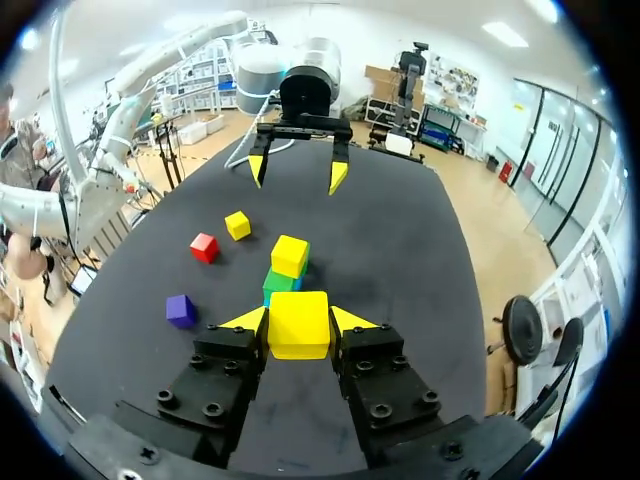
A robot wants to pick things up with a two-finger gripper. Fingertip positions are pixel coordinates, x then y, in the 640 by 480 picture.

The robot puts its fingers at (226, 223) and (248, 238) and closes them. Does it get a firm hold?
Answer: Yes

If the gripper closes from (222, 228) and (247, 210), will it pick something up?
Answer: No

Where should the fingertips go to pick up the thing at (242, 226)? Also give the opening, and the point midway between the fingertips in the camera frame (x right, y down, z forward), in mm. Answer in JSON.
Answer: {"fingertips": [[225, 236], [251, 223]], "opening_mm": 52, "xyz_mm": [-114, -5, 342]}

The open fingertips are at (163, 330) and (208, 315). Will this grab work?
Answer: Yes

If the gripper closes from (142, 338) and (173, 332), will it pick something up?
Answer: No

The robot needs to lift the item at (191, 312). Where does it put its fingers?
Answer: [[169, 327], [199, 301]]

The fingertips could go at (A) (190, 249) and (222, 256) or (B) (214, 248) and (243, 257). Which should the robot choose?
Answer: A

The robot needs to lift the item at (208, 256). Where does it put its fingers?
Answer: [[188, 266], [228, 244]]

